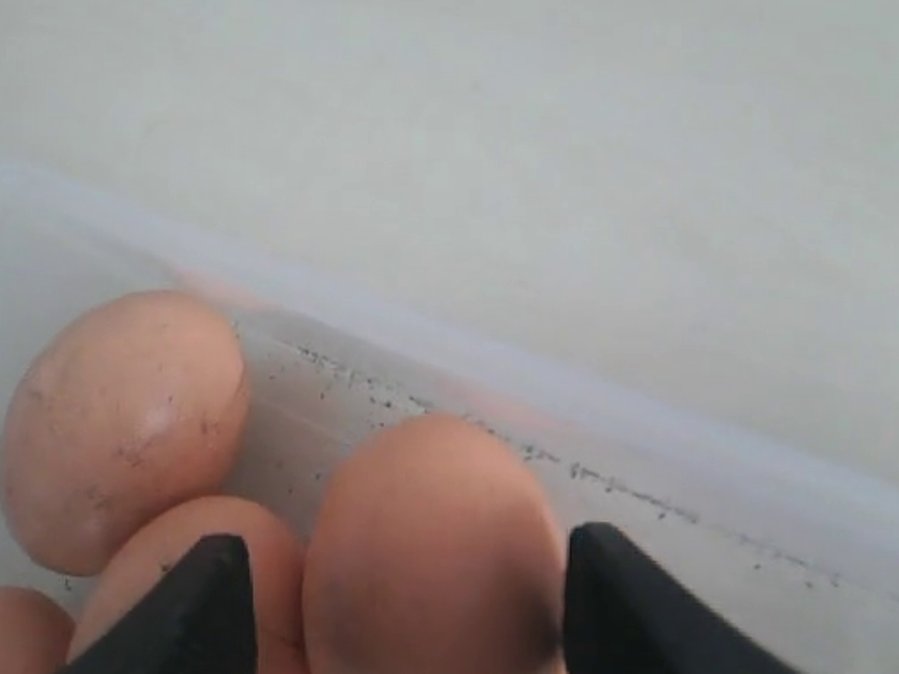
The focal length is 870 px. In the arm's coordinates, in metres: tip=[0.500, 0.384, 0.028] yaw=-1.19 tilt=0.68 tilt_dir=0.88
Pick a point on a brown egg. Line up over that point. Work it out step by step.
Brown egg: pixel (124, 420)
Going straight down, the gripper lands at: (409, 596)
Error right in the picture ~ -0.059 m
Error up in the picture ~ 0.028 m
Picture right, in the arm's axes = (cos(yaw), sin(yaw)) = (cos(-1.19), sin(-1.19)) = (0.372, -0.928)
Picture up, in the arm's axes = (-sin(yaw), cos(yaw)) = (0.928, 0.372)
Move = error right * picture right + error up * picture up = -0.059 * (0.372, -0.928) + 0.028 * (0.928, 0.372) = (0.004, 0.065) m
Target = tip + move = (0.500, 0.384) + (0.004, 0.065) = (0.504, 0.449) m
Length of the move = sqrt(0.004**2 + 0.065**2) = 0.065 m
Lined up to begin with (within 0.02 m)? 0.065 >= 0.02, so no
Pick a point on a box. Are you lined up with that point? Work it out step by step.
Box: pixel (836, 566)
Going straight down, the gripper lands at: (409, 596)
Error right in the picture ~ 0.059 m
Error up in the picture ~ 0.004 m
Picture right, in the arm's axes = (cos(yaw), sin(yaw)) = (cos(-1.19), sin(-1.19)) = (0.372, -0.928)
Picture up, in the arm's axes = (-sin(yaw), cos(yaw)) = (0.928, 0.372)
Move = error right * picture right + error up * picture up = 0.059 * (0.372, -0.928) + 0.004 * (0.928, 0.372) = (0.026, -0.053) m
Target = tip + move = (0.500, 0.384) + (0.026, -0.053) = (0.526, 0.331) m
Length of the move = sqrt(0.026**2 + (-0.053)**2) = 0.059 m
Lined up (within 0.02 m)? 0.059 >= 0.02, so no
